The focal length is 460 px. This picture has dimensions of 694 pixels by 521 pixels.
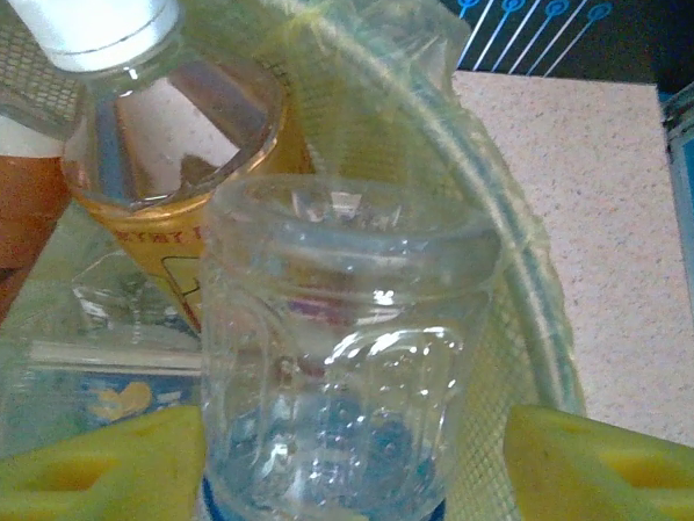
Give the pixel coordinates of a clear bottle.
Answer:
[345, 346]

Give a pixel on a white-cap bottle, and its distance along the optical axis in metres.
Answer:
[146,115], 0.103 metres

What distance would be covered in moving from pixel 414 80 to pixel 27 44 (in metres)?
0.120

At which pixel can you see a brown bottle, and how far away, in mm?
[9,207], 125 mm

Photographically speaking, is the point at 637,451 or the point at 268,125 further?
the point at 268,125

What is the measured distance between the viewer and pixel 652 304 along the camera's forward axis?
0.411 metres

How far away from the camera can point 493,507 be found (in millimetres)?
112

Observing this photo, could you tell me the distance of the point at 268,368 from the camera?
87 millimetres

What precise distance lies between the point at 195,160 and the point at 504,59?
407 millimetres

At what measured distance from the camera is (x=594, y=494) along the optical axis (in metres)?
0.062

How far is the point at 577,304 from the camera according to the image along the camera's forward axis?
1.322 ft

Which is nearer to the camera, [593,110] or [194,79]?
[194,79]

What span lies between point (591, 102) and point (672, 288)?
0.640 feet

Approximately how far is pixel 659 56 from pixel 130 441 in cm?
52.6

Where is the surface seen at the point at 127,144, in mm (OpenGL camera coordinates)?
(-51, 27, -105)

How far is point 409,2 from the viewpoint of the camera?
115 mm

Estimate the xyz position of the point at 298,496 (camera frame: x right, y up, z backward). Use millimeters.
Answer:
(-9, -46, -88)

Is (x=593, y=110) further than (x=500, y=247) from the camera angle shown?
Yes

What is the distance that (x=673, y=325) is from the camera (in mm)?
409

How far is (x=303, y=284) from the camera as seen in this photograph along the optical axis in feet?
0.272
